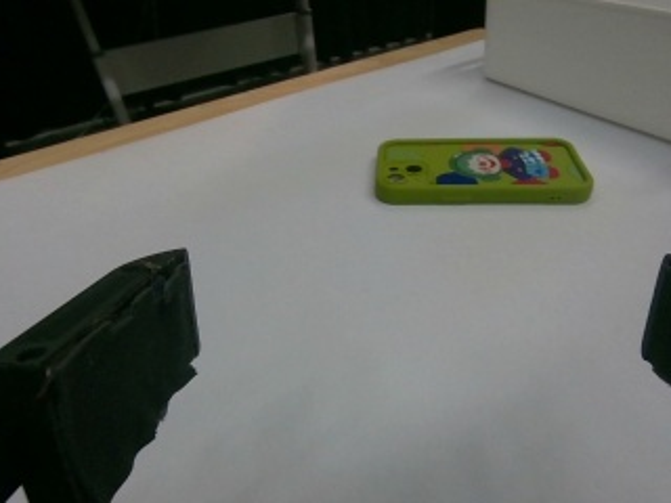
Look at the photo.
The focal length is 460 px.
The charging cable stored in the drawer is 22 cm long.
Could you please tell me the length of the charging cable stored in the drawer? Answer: 22 cm
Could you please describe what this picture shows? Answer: A phone in a green case with a colourful cartoon design lies on a white surface near a white box-like object, with dark gripper fingers at the left and right edges.
Could you figure out which of the surface at (422, 214) and the surface at (537, 478) is farther away? Return JSON. Answer: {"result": "surface at (422, 214)"}
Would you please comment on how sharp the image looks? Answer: The image is somewhat soft and grainy.
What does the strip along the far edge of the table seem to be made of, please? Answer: Light-coloured wood
